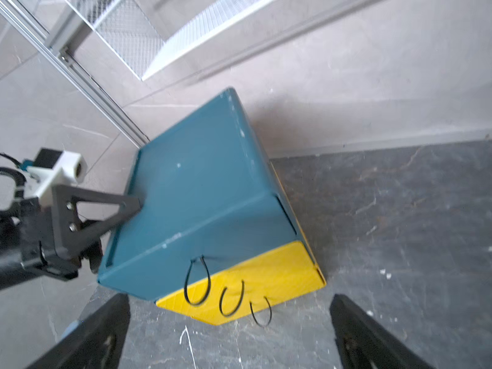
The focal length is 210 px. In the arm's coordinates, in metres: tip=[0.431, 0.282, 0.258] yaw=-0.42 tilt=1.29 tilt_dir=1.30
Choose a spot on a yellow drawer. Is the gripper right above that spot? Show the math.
Yellow drawer: at (281, 274)
Going straight down, the gripper lands at: (329, 367)
Error right in the picture ≈ -0.015 m
Error up in the picture ≈ 0.071 m
Picture right, in the arm's axes = (cos(yaw), sin(yaw)) = (cos(-0.42), sin(-0.42)) = (0.913, -0.408)
Picture up, in the arm's axes = (-sin(yaw), cos(yaw)) = (0.408, 0.913)
Move = error right · picture right + error up · picture up = -0.015 · (0.913, -0.408) + 0.071 · (0.408, 0.913) = (0.015, 0.071) m
Goal = tip + move = (0.431, 0.282) + (0.015, 0.071) = (0.446, 0.353) m
Length of the move = √(0.015² + 0.071²) = 0.073 m
Lined up (within 0.02 m)? 0.073 ≥ 0.02, so no
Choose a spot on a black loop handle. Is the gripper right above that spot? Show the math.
Black loop handle: at (201, 258)
Going straight down, the gripper lands at: (329, 367)
Error right in the picture ≈ -0.064 m
Error up in the picture ≈ 0.059 m
Picture right, in the arm's axes = (cos(yaw), sin(yaw)) = (cos(-0.42), sin(-0.42)) = (0.913, -0.408)
Picture up, in the arm's axes = (-sin(yaw), cos(yaw)) = (0.408, 0.913)
Move = error right · picture right + error up · picture up = -0.064 · (0.913, -0.408) + 0.059 · (0.408, 0.913) = (-0.034, 0.080) m
Goal = tip + move = (0.431, 0.282) + (-0.034, 0.080) = (0.397, 0.362) m
Length of the move = √((-0.034)² + 0.080²) = 0.087 m
Lined up (within 0.02 m)? 0.087 ≥ 0.02, so no
